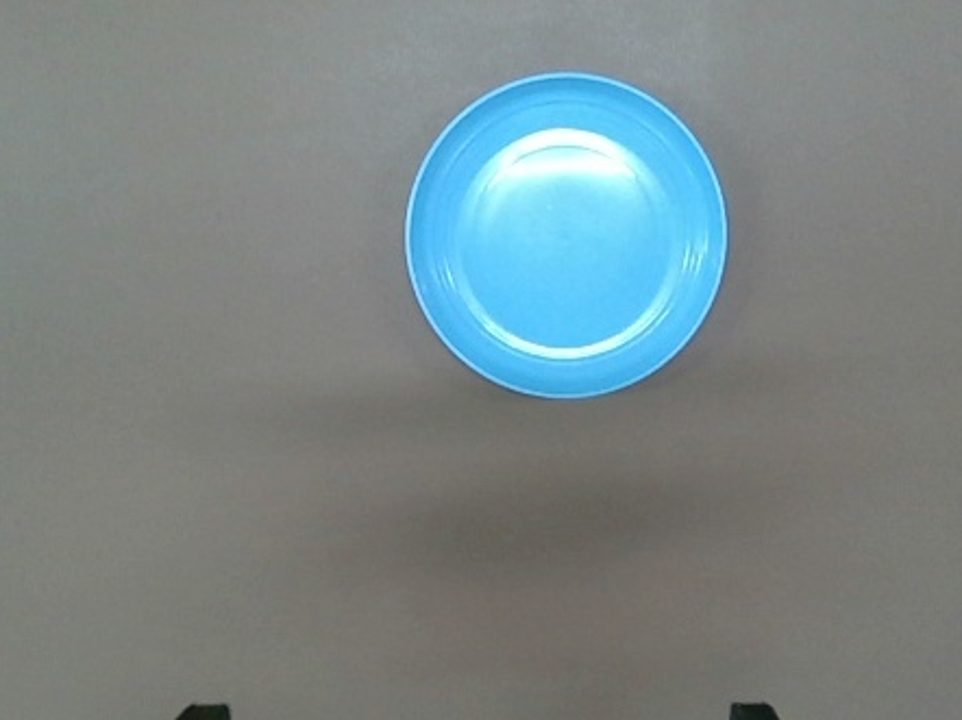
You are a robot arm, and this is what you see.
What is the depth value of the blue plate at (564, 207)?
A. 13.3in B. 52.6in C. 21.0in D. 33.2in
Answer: C.
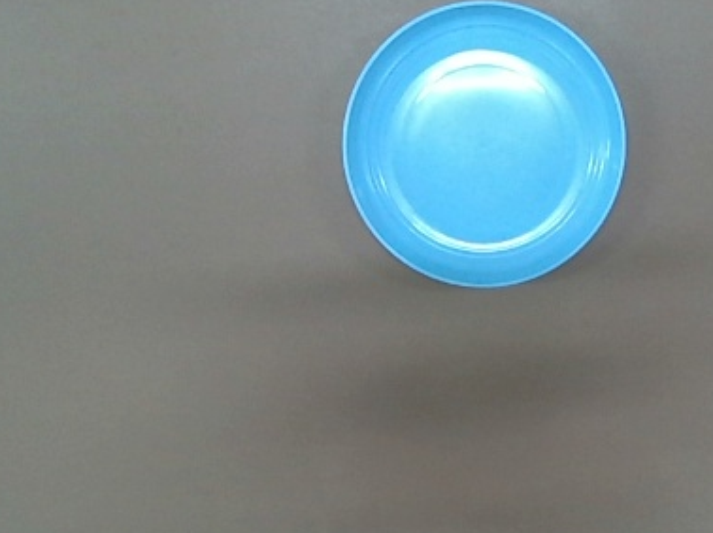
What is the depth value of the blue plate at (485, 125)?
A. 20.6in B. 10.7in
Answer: A.
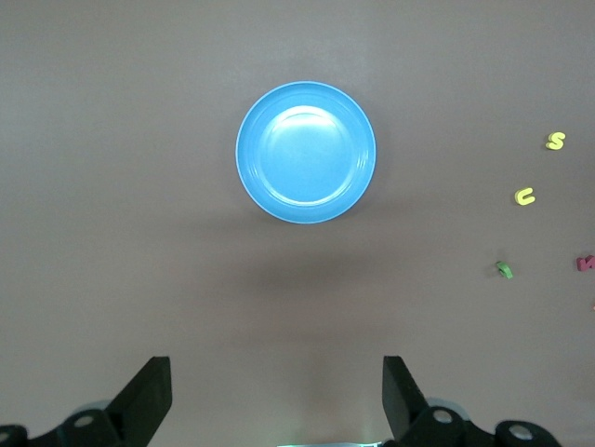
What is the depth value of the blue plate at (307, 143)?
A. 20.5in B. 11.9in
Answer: A.
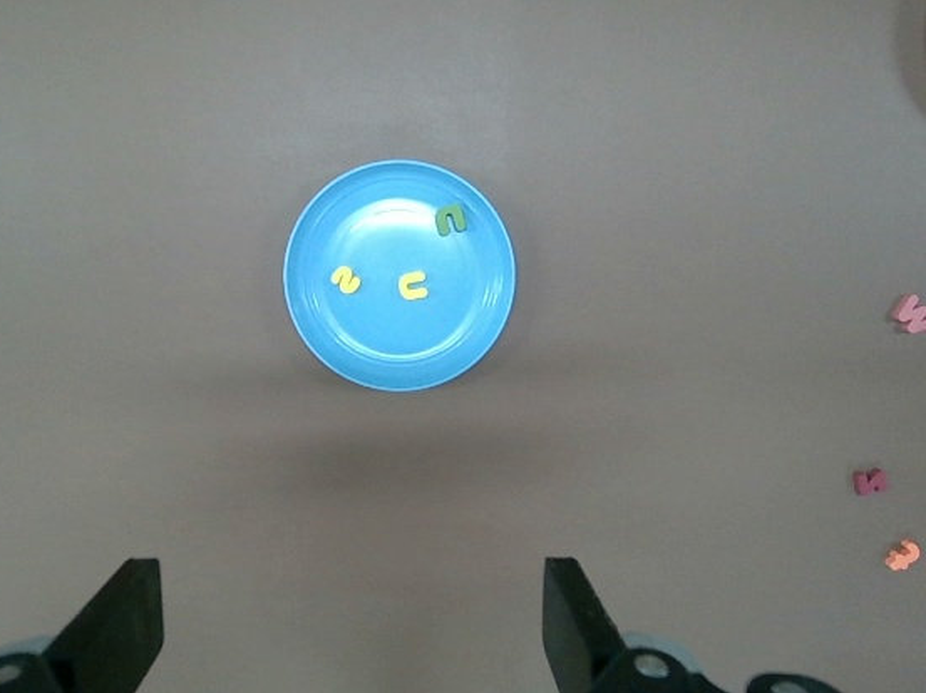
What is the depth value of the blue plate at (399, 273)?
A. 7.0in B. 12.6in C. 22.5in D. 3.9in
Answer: C.
